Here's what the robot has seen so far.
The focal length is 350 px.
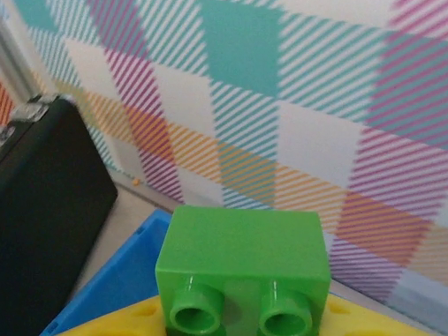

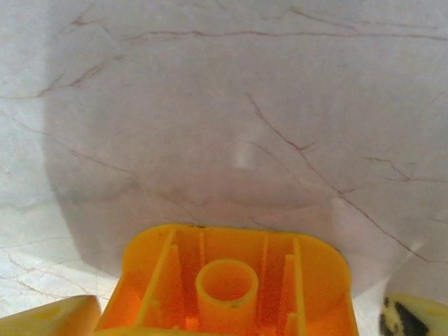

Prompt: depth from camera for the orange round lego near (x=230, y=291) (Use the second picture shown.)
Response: 7.9 cm

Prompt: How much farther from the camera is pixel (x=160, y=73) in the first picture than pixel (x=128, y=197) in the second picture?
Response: 34.8 cm

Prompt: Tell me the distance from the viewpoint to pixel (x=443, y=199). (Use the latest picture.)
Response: 7.5 cm

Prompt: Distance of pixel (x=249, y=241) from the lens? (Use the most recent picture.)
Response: 8.5 cm

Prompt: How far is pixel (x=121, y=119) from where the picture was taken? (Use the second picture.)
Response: 7.5 cm

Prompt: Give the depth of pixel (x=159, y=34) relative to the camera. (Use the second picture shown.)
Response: 6.5 cm

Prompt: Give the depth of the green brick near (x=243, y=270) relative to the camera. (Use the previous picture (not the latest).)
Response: 6.7 cm

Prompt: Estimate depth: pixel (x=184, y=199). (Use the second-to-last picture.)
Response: 60.8 cm

